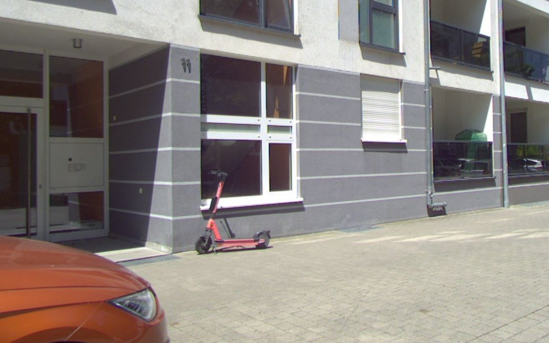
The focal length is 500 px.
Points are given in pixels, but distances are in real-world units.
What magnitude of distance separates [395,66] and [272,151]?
11.0 feet

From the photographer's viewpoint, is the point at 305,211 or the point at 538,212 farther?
the point at 538,212

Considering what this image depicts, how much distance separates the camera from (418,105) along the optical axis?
446 inches

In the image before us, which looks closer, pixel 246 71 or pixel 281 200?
pixel 281 200

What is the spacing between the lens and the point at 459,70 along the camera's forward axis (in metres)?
12.4

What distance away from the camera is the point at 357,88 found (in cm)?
1008

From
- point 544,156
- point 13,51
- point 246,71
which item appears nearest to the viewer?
point 13,51

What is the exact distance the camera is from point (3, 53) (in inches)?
367

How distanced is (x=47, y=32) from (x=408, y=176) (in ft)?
24.8

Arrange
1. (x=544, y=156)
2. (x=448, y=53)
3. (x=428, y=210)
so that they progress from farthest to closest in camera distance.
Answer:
1. (x=544, y=156)
2. (x=448, y=53)
3. (x=428, y=210)

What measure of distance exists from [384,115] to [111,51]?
18.4 ft

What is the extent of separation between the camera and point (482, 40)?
1356cm

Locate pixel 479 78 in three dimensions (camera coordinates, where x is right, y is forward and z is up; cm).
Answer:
(543, 1299, 238)

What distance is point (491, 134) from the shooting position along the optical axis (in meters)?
13.6

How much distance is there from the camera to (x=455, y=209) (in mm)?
12233

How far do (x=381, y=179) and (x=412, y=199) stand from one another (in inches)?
45.0

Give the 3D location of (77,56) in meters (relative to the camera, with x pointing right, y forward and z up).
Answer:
(-3.54, 9.21, 2.01)

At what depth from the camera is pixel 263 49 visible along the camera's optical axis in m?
8.64

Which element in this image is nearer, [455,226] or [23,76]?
[455,226]

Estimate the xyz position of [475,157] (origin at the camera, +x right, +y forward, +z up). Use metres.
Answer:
(5.41, 13.31, 0.37)

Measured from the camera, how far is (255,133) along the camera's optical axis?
8670 mm

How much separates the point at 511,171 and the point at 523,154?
135cm

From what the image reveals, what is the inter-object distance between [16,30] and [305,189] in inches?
206
